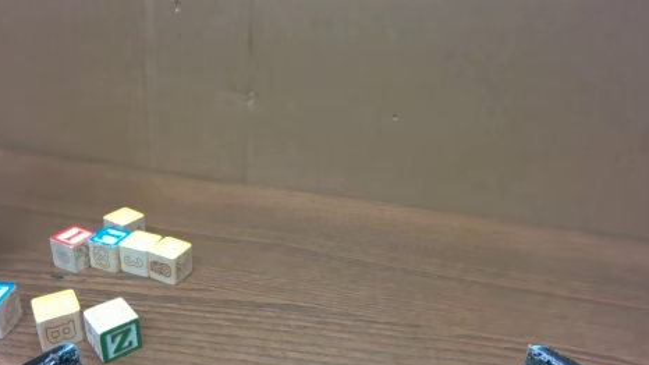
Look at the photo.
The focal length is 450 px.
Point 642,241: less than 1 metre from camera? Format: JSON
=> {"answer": true}
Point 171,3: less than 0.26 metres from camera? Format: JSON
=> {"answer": false}
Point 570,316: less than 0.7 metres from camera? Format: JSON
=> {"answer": true}
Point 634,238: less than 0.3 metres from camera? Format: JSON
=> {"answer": false}
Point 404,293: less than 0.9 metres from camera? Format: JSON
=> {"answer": true}
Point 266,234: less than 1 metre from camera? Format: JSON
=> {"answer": true}
